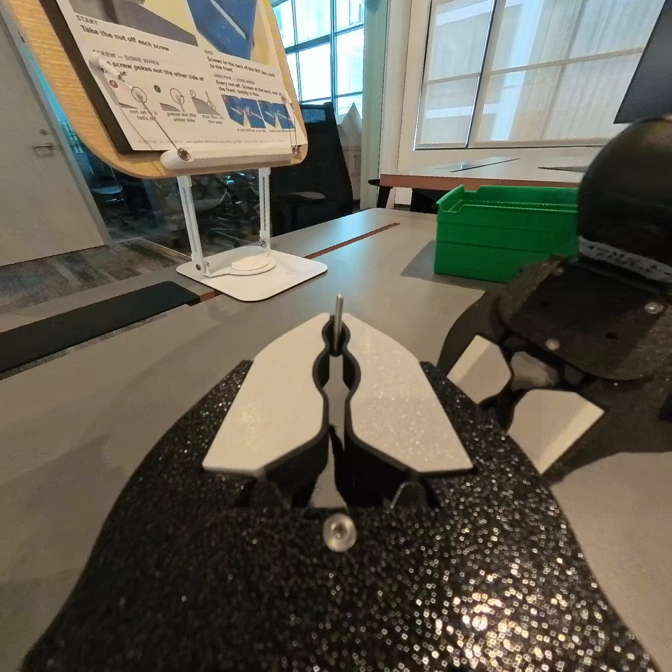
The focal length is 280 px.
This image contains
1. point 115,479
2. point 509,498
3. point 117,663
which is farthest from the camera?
point 115,479

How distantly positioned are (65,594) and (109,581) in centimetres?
14.7

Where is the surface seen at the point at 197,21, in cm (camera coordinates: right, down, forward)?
(-16.3, -37.1, 33.2)

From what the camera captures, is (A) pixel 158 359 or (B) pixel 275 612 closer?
(B) pixel 275 612

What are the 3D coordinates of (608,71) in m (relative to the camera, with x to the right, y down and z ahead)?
(2.552, -2.480, 2.641)

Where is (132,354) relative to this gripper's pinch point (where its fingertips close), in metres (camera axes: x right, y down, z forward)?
(-0.207, 0.028, 0.143)

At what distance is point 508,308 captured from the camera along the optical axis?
0.156 metres

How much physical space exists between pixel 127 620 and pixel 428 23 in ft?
16.496

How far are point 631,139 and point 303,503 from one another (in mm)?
203

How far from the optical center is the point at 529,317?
0.150m

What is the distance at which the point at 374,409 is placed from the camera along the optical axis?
78 millimetres

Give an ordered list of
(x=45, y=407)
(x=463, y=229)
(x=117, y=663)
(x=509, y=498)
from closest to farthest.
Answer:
(x=117, y=663), (x=509, y=498), (x=45, y=407), (x=463, y=229)

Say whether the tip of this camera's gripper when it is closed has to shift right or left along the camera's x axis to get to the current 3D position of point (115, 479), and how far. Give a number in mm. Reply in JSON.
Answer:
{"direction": "left", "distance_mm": 139}

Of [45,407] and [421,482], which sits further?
[45,407]

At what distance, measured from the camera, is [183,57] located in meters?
0.320

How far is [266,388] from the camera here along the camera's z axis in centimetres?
8.5

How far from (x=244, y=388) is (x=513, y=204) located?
59.9 cm

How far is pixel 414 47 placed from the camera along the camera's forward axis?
11.261ft

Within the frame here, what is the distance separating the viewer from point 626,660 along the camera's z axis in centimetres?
4.0

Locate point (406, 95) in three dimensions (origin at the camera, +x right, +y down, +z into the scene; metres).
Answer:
(0.920, -3.150, 3.696)

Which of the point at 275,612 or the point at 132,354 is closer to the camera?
the point at 275,612

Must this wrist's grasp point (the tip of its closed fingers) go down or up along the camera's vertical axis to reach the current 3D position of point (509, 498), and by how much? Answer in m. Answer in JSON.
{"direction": "down", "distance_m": 0.043}

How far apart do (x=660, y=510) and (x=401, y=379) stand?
19.1 centimetres

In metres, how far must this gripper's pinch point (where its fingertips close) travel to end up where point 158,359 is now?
0.224

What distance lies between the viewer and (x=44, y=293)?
2025 millimetres

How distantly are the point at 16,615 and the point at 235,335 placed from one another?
0.226 meters

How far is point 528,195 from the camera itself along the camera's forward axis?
49.1cm
